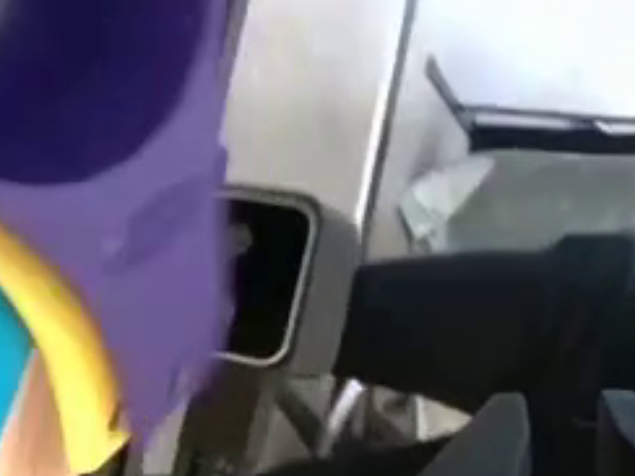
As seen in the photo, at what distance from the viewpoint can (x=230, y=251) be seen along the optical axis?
229mm

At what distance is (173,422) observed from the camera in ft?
0.78

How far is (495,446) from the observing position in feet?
0.28

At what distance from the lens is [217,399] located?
0.761 ft

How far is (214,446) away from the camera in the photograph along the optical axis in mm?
234
